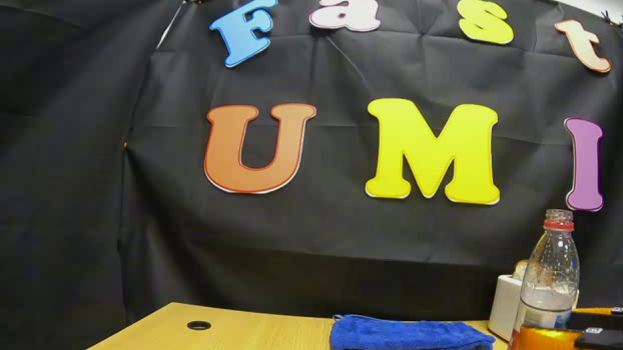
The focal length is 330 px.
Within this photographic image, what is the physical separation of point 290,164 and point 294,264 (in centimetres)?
28.3

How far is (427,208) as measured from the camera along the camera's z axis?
71.6 cm

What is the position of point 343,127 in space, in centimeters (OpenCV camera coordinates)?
(8.0, -14.2, 82.2)

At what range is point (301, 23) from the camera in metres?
0.969

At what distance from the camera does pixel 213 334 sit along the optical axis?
520 millimetres

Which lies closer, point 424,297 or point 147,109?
point 424,297

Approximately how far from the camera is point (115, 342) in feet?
1.325

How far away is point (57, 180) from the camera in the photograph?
2.062ft

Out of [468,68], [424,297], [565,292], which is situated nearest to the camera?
[565,292]

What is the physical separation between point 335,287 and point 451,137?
513mm

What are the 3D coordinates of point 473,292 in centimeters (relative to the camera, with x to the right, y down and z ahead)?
(39.3, 30.1, 64.8)

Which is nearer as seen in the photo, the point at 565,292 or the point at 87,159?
the point at 565,292

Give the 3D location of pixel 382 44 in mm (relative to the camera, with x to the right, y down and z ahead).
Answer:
(202, -460, 883)

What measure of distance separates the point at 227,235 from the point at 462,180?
1.962 feet

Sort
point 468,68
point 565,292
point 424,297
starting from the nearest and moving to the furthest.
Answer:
point 565,292 < point 424,297 < point 468,68

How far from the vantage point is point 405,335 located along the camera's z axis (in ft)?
1.697

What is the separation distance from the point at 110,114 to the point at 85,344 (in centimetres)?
73.5

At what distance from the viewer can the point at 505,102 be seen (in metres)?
0.757

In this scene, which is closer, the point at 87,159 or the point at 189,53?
the point at 87,159

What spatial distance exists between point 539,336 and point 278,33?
3.546ft

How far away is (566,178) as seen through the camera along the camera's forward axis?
2.157ft

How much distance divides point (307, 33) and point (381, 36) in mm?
226

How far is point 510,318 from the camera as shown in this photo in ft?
1.702
